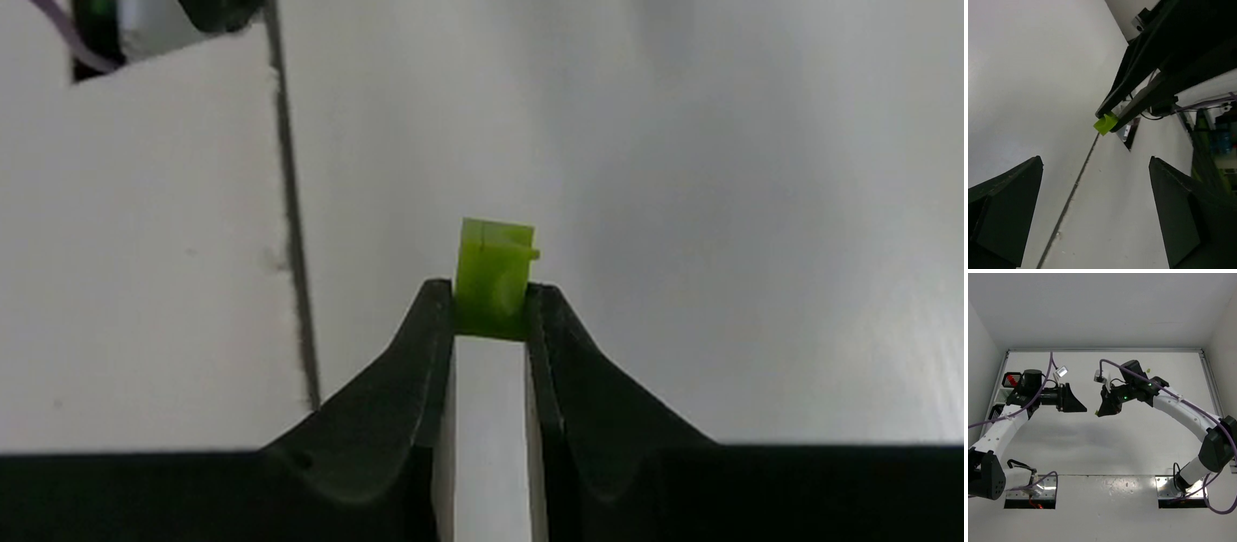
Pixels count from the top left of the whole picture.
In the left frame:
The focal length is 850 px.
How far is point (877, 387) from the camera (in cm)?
31.6
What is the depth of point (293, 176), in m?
0.420
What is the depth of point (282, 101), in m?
0.427
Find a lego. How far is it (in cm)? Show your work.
Location: (495, 274)
Edge pixels: (486, 336), (502, 221)
Size in pixels = √((502 − 486)² + (336 − 221)²) = 116 px
Real size ≈ 1.9 cm
Distance = focal length × real size ÷ size in pixels = 850 × 1.9 ÷ 116 = 13.9 cm
